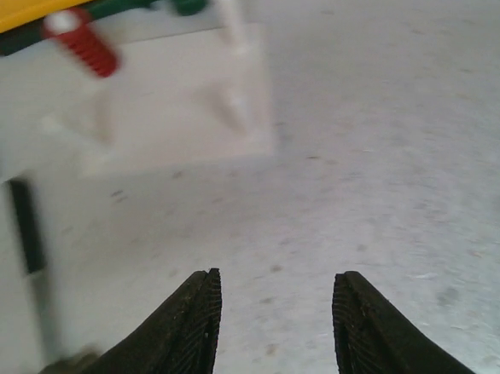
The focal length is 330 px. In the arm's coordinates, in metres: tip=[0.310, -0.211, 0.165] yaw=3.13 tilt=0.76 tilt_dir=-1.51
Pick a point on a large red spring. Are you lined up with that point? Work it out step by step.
Large red spring: pixel (66, 26)
Where the gripper would land if lowered straight down: (298, 285)
Gap right in the picture ≈ -0.160 m
Gap up in the picture ≈ 0.176 m
Picture right, in the arm's axes = (cos(yaw), sin(yaw)) = (cos(3.13), sin(3.13)) = (-1.000, 0.012)
Picture up, in the arm's axes = (-sin(yaw), cos(yaw)) = (-0.012, -1.000)
Move = gap right · picture right + gap up · picture up = -0.160 · (-1.000, 0.012) + 0.176 · (-0.012, -1.000) = (0.158, -0.178) m
Goal = tip + move = (0.310, -0.211) + (0.158, -0.178) = (0.468, -0.389) m
Length of the move = √(0.158² + (-0.178)²) = 0.238 m
Lined up (within 0.02 m)? 0.238 ≥ 0.02, so no
